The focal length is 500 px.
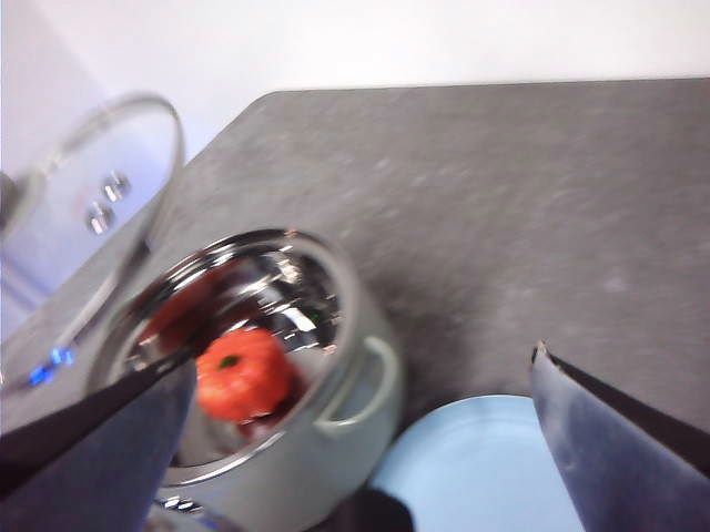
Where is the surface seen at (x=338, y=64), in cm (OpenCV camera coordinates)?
(-4.5, -35.8, 89.8)

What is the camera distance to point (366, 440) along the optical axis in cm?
36.8

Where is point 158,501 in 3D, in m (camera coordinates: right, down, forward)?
(-0.135, 0.155, 0.329)

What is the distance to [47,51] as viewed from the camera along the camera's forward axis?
114.1cm

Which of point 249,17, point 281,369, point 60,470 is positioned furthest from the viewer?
point 249,17

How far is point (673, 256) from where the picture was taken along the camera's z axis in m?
0.452

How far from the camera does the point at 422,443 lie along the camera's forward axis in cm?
40.5

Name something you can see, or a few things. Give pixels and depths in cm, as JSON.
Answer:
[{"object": "orange-red pumpkin", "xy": [242, 374], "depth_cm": 39.8}, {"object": "blue plate", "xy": [477, 471], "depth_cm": 38.7}, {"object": "steamer", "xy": [350, 449], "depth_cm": 35.6}]

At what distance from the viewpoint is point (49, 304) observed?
782 mm

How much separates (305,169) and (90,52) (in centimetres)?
88.6

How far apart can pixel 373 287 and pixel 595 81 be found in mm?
419

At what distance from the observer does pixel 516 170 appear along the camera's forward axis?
60.5 centimetres

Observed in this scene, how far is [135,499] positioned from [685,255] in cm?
48.4

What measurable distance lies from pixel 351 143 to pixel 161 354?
1.483 ft

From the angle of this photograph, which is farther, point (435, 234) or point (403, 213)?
point (403, 213)

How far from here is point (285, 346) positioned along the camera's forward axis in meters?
0.518

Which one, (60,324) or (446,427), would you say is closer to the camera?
(446,427)

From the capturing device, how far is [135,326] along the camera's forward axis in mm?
459
